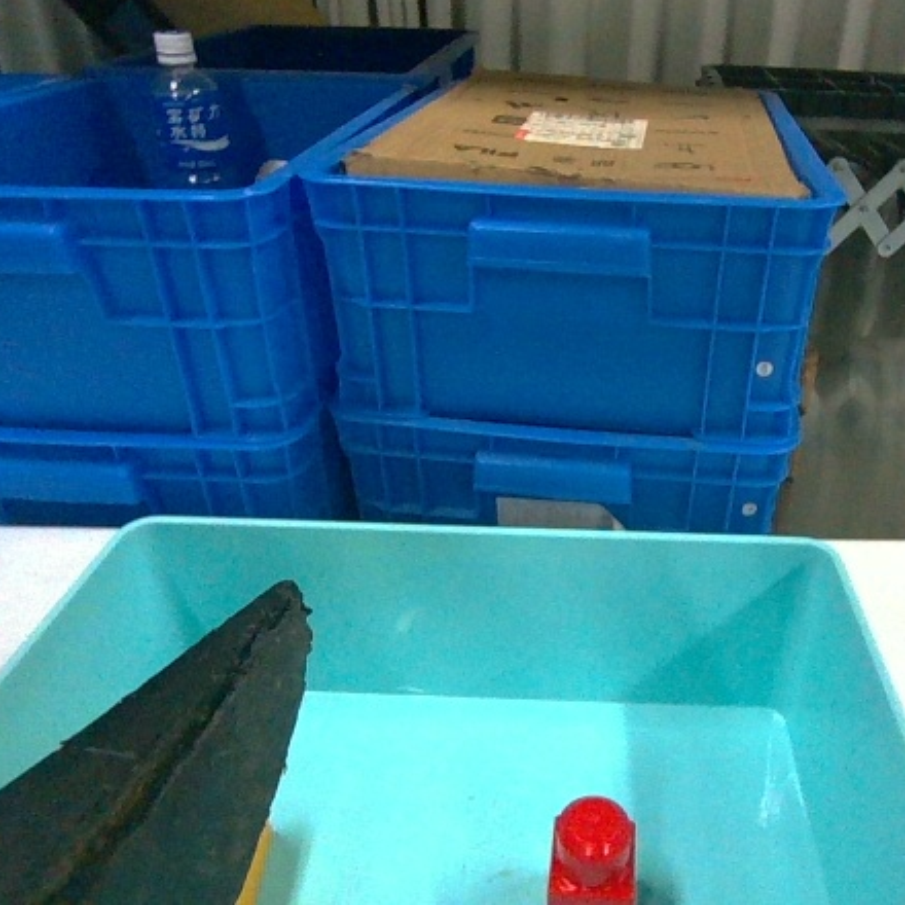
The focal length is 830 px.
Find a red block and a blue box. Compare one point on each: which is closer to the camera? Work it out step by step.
Red block: at (593, 854), depth ~ 27.5 cm
Blue box: at (860, 628), depth ~ 31.5 cm
Compare the depths: 27.5 < 31.5
Closer: red block
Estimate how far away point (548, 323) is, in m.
0.503
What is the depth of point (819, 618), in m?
0.360
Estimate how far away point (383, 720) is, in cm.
39.2
